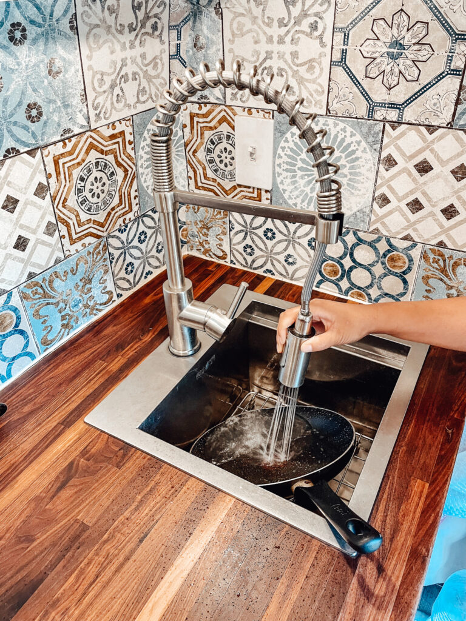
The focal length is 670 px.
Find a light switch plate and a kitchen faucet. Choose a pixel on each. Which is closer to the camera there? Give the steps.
Light switch plate: pixel (254, 151), depth ~ 107.5 cm
Kitchen faucet: pixel (173, 196), depth ~ 87.2 cm
Comparison: 87.2 < 107.5
Closer to the camera: kitchen faucet
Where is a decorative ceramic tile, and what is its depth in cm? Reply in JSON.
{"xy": [93, 183], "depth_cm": 99.8}
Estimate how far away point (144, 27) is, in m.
0.999
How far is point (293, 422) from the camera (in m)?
0.975
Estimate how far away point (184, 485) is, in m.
0.822
